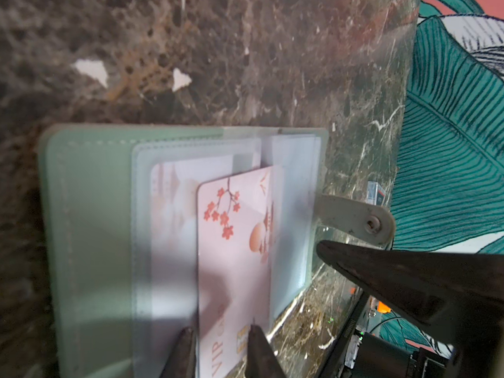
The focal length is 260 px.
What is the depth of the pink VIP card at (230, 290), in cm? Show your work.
Real size ≈ 8.7 cm
Endpoints: (224, 377), (239, 173)
Size in pixels = √((239 - 224)² + (377 - 173)²) = 205 px
Distance = focal length · real size / size in pixels = 260 · 8.7 / 205 = 11.0 cm
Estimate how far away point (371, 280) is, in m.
0.142
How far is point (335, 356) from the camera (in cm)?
29.4
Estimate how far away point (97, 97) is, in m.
0.067
